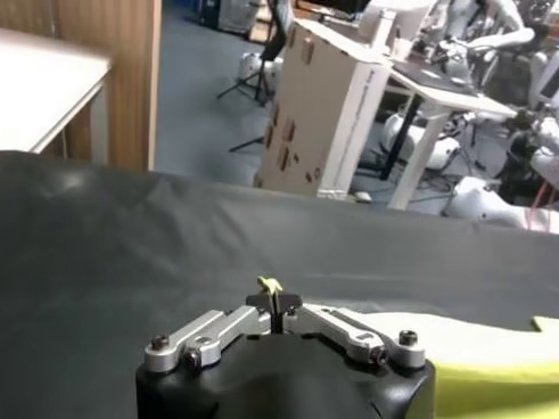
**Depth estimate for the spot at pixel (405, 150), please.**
2.816 metres or so.

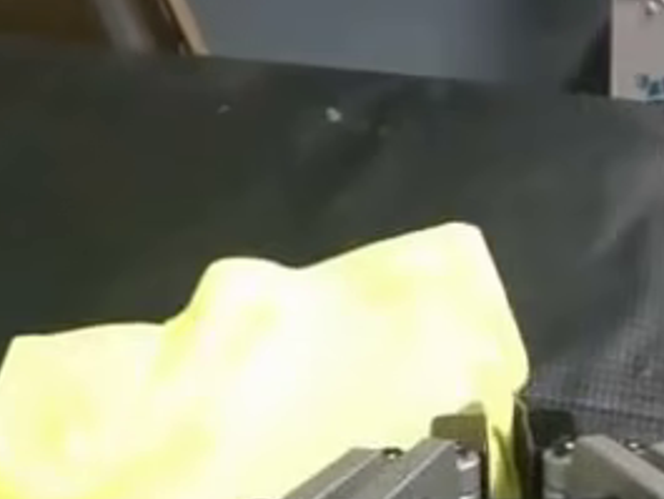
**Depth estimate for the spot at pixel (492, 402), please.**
0.245 metres or so.

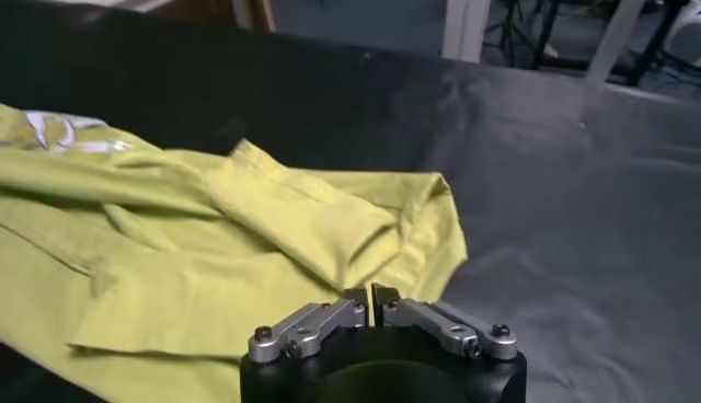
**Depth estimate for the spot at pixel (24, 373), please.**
0.228 metres or so.

